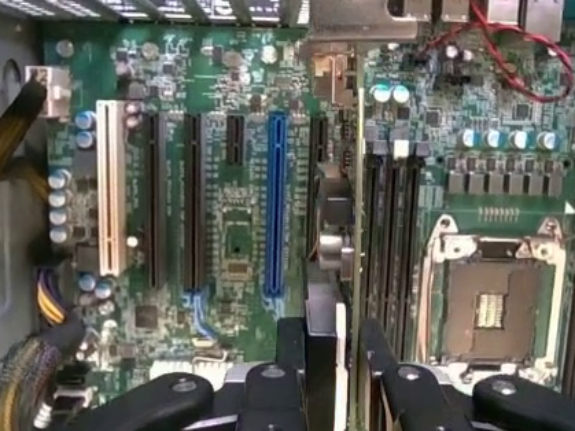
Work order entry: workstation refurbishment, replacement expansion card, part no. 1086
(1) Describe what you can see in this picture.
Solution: Black gripper fingers hold an upright card over a green computer motherboard with expansion slots, memory slots, a processor socket and bundled cables inside a metal case.
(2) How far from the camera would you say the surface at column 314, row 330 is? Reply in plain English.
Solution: The surface at column 314, row 330 lies at roughly 14.1 cm from the camera.
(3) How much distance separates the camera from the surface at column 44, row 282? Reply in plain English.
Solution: The camera sees the surface at column 44, row 282 at a depth of 25.2 cm.
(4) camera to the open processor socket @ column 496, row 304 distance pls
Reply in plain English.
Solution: The range from the camera to the open processor socket @ column 496, row 304 is 28.7 cm.
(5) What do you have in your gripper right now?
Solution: I'm holding a circuit board, seen nearly edge-on, that looks like a computer expansion card.
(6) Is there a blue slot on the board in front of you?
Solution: Yes, there is a long blue slot among the black ones.
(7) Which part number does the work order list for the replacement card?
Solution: Part no. 1086
